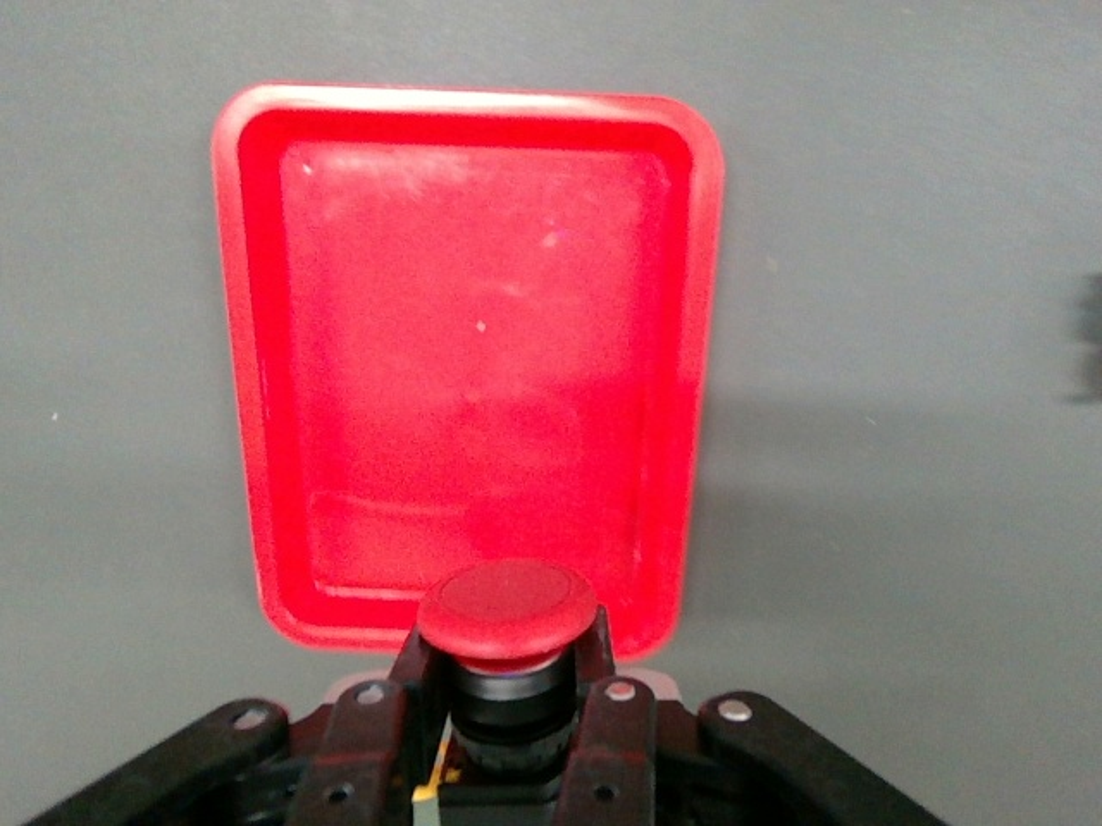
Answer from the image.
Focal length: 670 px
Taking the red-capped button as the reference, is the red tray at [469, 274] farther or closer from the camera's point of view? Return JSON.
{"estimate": "farther"}
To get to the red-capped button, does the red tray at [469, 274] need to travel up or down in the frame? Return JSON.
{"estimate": "down"}
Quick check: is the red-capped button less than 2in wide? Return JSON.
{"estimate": true}
